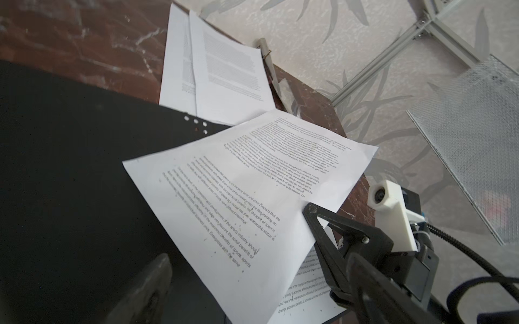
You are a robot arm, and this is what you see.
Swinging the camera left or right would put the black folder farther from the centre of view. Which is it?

right

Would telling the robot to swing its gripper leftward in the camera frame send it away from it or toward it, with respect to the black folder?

toward it

